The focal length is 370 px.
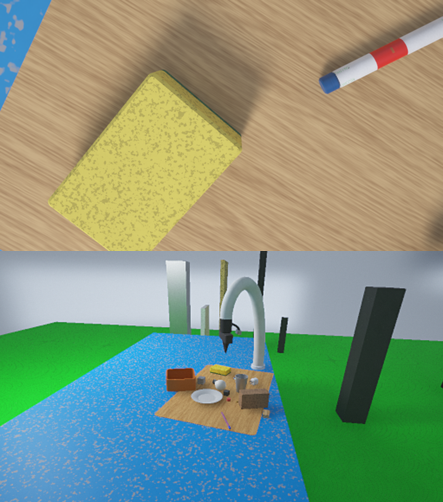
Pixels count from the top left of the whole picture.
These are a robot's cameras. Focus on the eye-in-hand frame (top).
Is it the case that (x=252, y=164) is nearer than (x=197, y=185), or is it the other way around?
(x=197, y=185)

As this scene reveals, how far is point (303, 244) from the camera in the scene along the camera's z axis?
0.887 feet

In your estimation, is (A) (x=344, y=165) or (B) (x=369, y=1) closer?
(B) (x=369, y=1)

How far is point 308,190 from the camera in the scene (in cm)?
26.1

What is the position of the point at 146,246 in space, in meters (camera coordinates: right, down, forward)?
(-0.048, 0.078, 0.238)

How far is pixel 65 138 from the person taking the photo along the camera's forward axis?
0.853ft

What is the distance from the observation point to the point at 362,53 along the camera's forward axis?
0.788 feet

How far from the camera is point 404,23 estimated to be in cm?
23.5

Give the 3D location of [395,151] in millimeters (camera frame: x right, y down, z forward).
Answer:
(120, 18, 253)

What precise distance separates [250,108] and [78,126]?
0.395 feet

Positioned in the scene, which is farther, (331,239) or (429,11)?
(331,239)

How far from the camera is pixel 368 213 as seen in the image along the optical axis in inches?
10.37

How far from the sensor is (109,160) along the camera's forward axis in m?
0.226

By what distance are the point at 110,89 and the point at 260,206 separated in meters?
0.134

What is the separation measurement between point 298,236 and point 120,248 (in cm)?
12.5

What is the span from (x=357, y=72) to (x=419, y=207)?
0.110 metres

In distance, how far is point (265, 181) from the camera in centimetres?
26.1
